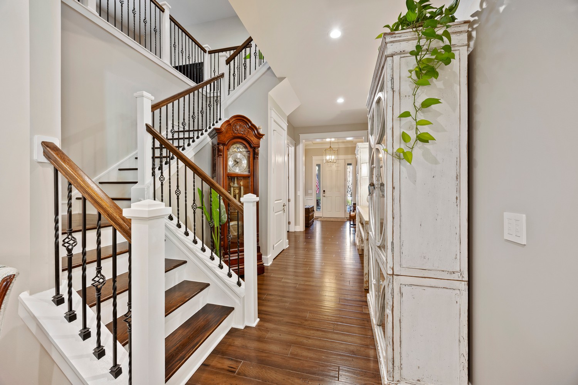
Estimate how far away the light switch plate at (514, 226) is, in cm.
97.0
